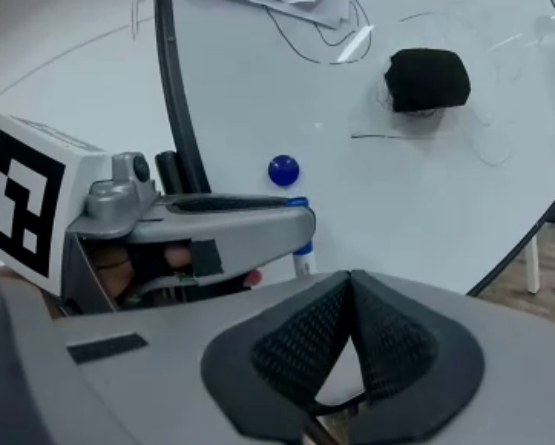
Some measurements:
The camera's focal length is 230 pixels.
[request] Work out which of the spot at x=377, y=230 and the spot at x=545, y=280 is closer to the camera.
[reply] the spot at x=377, y=230
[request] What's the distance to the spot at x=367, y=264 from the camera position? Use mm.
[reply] 250 mm
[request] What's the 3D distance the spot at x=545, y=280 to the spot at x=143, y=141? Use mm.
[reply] 1893 mm
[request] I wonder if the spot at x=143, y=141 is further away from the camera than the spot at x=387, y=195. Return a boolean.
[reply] true
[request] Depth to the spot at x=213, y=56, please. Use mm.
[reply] 202 mm
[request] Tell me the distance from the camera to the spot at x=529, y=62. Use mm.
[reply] 220 mm
